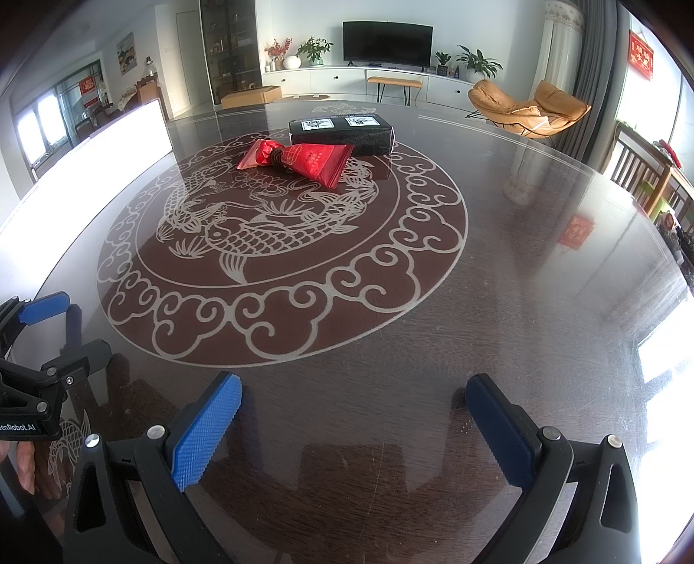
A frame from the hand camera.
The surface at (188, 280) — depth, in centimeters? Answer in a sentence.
The z-distance from the camera to the surface at (188, 280) is 15.7 centimeters.
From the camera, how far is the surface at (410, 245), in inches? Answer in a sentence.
From where the picture was taken, the surface at (410, 245) is about 6.9 inches away.
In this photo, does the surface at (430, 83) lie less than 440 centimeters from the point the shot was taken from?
yes
